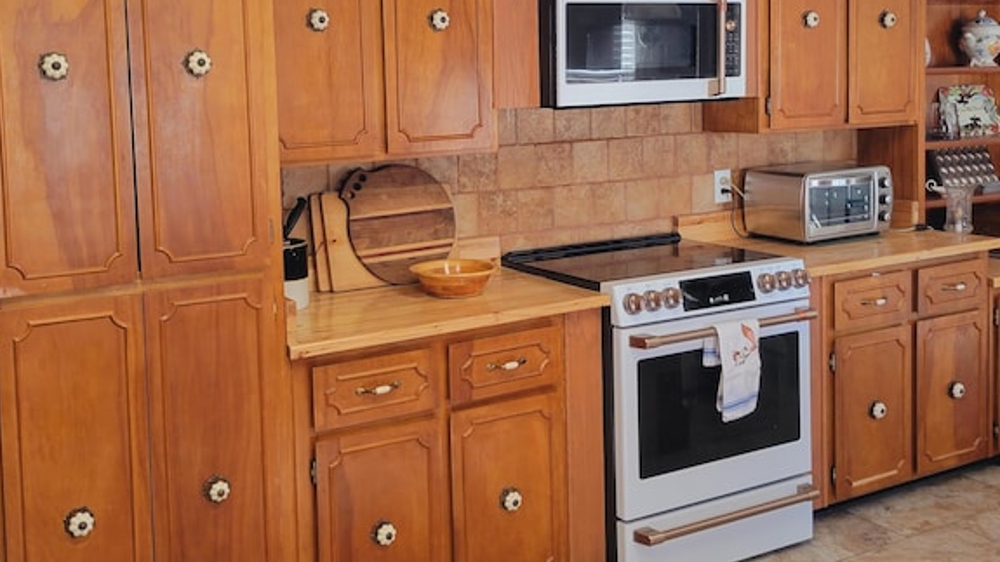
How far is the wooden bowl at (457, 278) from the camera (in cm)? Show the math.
Opposite edges: (410, 270), (494, 266)
Physical size ≈ 24.9 cm
Size in the image = √((494 - 410)² + (270 - 266)²) = 84 px
Focal length ≈ 1080 px
Depth = focal length · physical size / size in the image = 1080 · 24.9 / 84 = 320.1 cm
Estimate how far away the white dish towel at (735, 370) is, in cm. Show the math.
Opposite edges: (730, 320), (732, 422)
Physical size ≈ 30.9 cm
Size in the image = √((732 - 730)² + (422 - 320)²) = 102 px
Depth = focal length · physical size / size in the image = 1080 · 30.9 / 102 = 327.2 cm
